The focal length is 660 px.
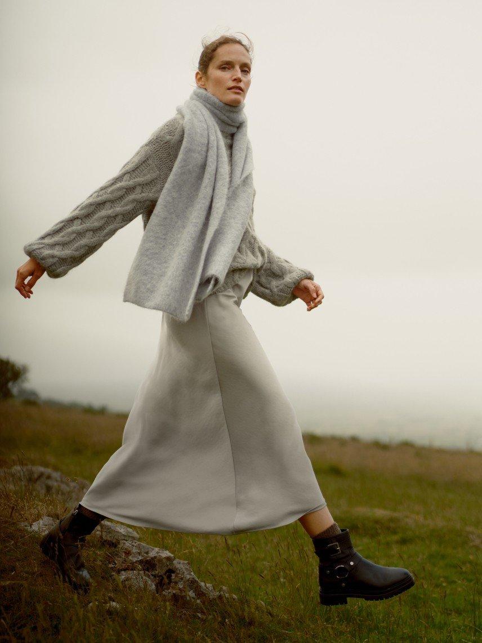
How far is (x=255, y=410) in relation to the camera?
2953 mm

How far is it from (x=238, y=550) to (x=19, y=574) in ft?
3.84

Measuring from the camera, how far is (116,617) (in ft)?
8.90

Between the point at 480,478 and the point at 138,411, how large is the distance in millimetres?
11673

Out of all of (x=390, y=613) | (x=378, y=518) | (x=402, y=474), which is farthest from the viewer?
(x=402, y=474)

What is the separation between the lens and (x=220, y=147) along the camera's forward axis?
123 inches

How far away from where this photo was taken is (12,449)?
35.2 feet

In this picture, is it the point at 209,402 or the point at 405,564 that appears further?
the point at 405,564

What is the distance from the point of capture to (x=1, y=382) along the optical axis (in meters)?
13.7

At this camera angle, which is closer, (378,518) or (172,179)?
(172,179)

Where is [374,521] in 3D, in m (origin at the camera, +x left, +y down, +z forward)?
(-1.47, 2.19, 7.30)

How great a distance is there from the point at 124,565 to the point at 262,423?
110 cm

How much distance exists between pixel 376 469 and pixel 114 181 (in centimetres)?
1200

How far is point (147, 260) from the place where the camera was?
9.93 ft

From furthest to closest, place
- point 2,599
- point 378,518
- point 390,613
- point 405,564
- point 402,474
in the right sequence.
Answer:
point 402,474 > point 378,518 > point 405,564 > point 390,613 > point 2,599

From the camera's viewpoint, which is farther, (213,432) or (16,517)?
(16,517)

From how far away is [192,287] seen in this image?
9.52 feet

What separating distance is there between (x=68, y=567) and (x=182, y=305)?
4.28ft

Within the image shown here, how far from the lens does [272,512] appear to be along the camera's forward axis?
288 cm

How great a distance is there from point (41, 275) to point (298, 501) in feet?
4.92

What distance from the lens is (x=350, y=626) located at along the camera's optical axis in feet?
10.8

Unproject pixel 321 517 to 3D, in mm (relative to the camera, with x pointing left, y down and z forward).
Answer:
(-353, 858, 2904)

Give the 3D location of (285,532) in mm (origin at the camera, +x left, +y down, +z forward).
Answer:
(-396, 1863, 5871)
